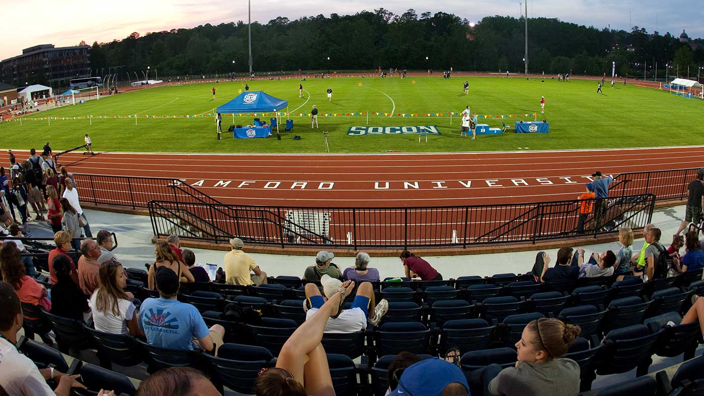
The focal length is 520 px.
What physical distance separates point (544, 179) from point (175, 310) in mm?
21323

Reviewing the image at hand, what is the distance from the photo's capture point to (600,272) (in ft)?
28.4

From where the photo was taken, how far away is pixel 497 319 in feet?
23.0

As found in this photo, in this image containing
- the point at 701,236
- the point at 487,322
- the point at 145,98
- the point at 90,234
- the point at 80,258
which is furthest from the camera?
the point at 145,98

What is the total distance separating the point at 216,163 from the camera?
2855 cm

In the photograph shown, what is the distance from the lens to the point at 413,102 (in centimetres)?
5243

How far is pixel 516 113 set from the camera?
44.5m

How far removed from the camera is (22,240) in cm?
1139

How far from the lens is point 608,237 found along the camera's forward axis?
532 inches

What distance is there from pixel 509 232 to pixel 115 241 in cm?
1139

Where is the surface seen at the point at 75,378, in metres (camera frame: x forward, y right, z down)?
(4.49, -2.26, 1.47)

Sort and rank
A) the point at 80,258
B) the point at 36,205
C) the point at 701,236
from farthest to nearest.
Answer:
the point at 36,205 > the point at 701,236 > the point at 80,258

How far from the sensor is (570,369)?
373cm

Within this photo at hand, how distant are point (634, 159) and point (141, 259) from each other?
83.4ft

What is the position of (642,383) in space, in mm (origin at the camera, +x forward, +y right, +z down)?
(4296, 2396, 1525)

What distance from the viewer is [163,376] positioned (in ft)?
8.63

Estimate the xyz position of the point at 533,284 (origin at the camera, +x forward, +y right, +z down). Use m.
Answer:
(8.61, 3.00, 1.43)

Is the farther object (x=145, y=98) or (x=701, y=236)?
(x=145, y=98)

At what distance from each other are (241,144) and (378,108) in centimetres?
1879

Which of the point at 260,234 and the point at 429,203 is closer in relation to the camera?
the point at 260,234

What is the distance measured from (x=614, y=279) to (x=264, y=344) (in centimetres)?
593

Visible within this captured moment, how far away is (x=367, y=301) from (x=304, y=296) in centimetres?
230

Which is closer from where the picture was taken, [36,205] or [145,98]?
[36,205]
